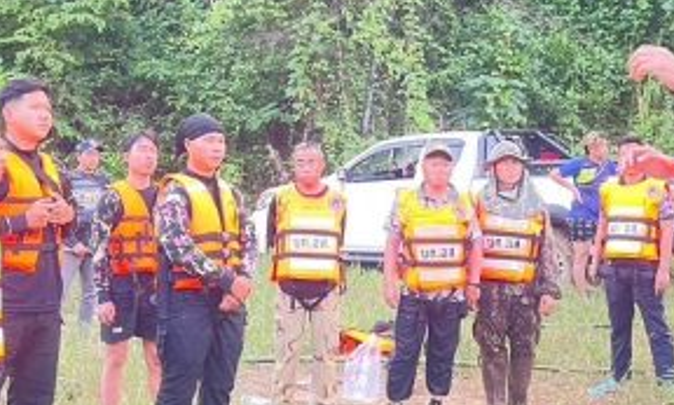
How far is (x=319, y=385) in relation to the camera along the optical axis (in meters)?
7.32

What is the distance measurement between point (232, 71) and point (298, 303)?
8139 mm

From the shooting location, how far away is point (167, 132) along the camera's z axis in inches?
620

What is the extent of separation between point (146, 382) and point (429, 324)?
206 centimetres

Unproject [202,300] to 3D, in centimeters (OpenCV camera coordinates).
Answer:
(-63, 46, 542)

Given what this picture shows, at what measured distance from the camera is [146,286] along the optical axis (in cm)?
693

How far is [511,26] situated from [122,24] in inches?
209

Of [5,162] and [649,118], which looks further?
[649,118]

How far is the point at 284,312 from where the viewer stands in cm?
732

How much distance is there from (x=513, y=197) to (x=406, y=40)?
7646 millimetres

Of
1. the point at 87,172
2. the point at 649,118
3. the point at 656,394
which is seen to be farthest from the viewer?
the point at 649,118

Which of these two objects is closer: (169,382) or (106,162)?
(169,382)

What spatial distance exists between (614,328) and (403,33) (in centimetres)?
738

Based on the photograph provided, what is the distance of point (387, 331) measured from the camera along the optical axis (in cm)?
883

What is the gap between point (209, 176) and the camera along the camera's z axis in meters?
5.67

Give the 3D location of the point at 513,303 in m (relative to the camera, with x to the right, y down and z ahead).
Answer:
(1.07, 0.61, 6.98)

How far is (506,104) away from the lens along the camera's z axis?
14.4m

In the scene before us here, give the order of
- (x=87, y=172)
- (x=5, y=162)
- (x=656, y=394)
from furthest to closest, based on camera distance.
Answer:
(x=87, y=172), (x=656, y=394), (x=5, y=162)

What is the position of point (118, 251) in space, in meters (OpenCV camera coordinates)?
(-1.32, 0.29, 6.92)

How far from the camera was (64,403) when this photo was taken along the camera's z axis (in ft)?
24.3

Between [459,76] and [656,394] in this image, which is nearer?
[656,394]

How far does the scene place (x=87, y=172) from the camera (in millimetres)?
10007

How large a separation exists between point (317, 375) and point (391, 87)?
778cm
